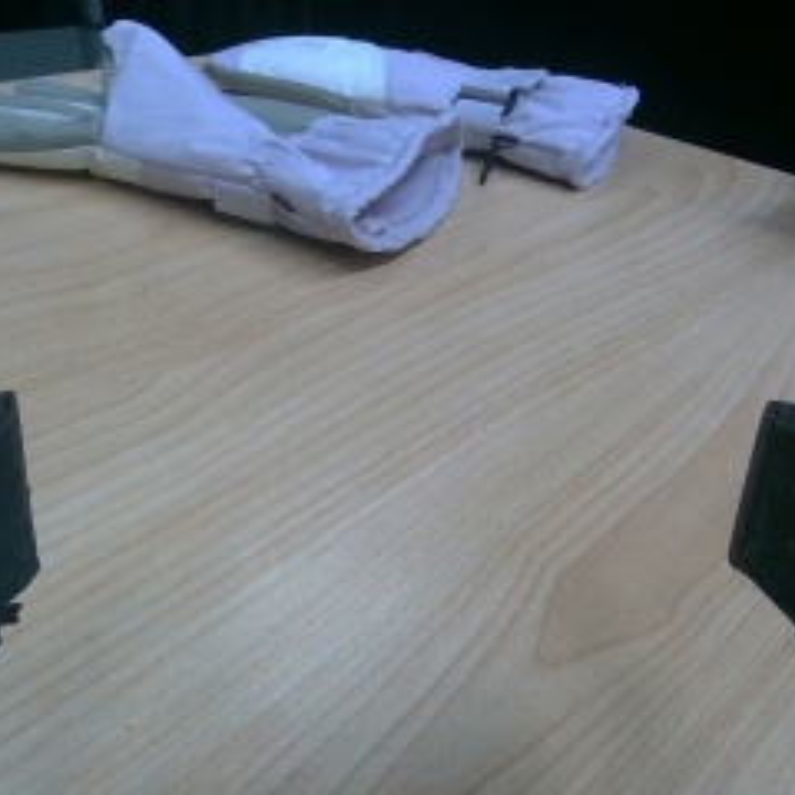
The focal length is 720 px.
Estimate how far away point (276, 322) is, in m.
0.25
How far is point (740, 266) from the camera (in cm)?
30.0
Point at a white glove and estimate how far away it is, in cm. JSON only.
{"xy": [541, 117], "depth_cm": 36.0}
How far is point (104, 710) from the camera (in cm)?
13.3
